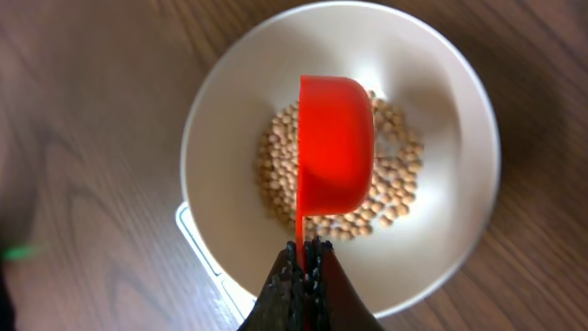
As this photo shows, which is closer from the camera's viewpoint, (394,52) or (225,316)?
(394,52)

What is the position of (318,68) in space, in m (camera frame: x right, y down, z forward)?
(0.016, -0.065, 0.209)

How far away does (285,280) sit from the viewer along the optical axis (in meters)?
0.08

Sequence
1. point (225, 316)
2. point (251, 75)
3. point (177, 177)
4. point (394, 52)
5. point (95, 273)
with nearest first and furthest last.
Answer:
1. point (394, 52)
2. point (251, 75)
3. point (225, 316)
4. point (177, 177)
5. point (95, 273)

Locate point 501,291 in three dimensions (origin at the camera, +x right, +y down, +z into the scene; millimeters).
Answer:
(143, 87, 215)

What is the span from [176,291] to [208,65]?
0.22 m

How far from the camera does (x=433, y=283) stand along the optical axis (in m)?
0.14

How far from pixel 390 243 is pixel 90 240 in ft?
1.06

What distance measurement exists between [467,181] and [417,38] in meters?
0.08

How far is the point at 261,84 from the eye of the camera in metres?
0.21

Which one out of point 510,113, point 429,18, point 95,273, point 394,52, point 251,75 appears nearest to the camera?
point 394,52

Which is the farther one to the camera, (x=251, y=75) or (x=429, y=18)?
(x=429, y=18)

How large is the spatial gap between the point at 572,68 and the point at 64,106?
495mm

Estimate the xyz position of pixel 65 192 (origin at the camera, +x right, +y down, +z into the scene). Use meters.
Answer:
(-0.265, 0.031, 0.364)

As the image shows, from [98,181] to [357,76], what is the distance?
0.30 m

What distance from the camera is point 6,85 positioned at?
418mm

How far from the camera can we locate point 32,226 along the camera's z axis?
378mm

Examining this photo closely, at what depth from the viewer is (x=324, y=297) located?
2.55 inches

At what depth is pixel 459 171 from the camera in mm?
165

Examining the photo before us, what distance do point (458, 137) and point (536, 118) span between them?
0.331 feet

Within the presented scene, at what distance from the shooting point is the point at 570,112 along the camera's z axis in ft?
0.69

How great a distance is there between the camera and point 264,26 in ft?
0.58
